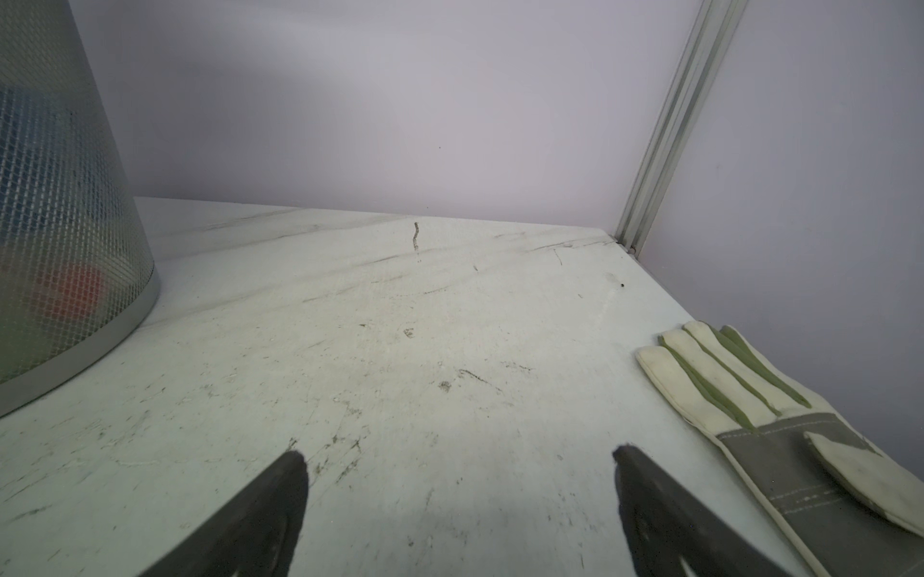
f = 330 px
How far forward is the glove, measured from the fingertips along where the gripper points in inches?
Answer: Estimated 1.8 inches.
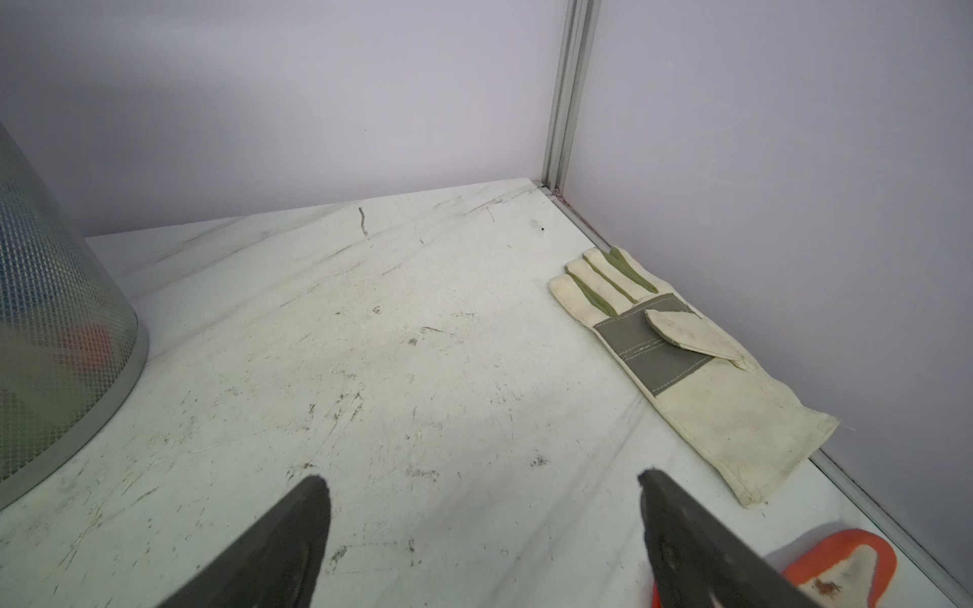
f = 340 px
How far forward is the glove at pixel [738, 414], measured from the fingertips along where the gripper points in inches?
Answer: Estimated 5.6 inches.
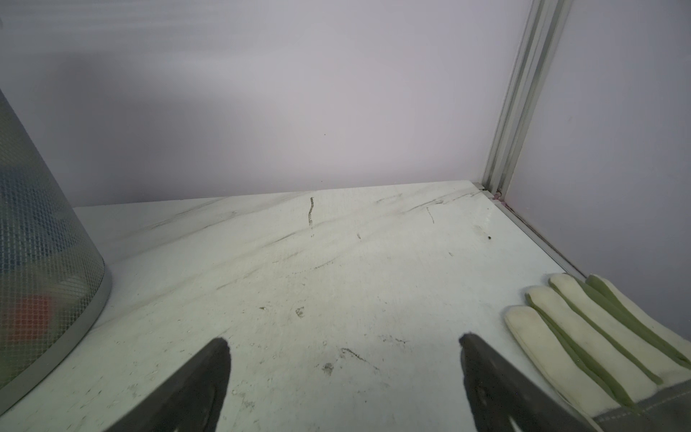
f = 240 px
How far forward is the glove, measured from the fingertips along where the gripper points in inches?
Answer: Estimated 1.9 inches.
